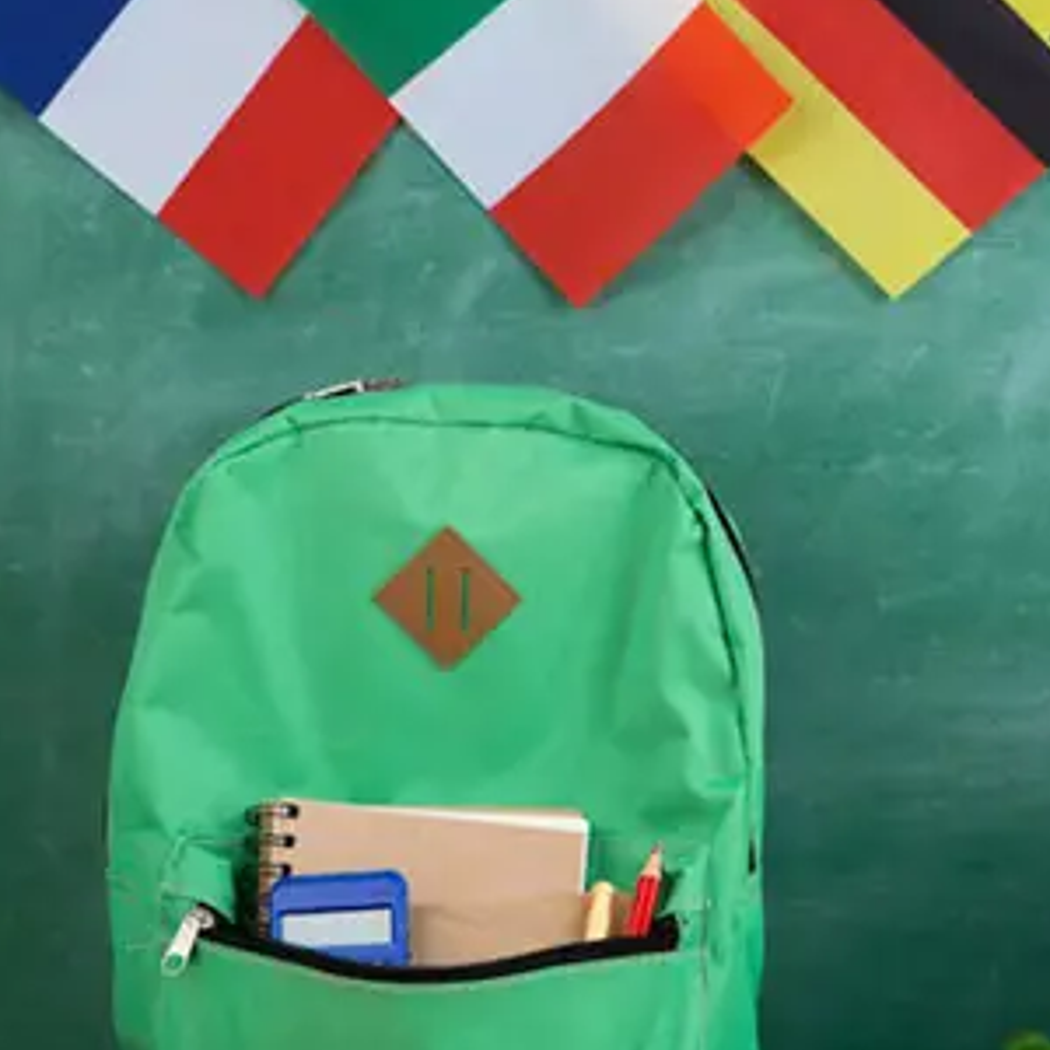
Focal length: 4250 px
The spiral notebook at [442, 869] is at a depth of 190.2 centimetres.
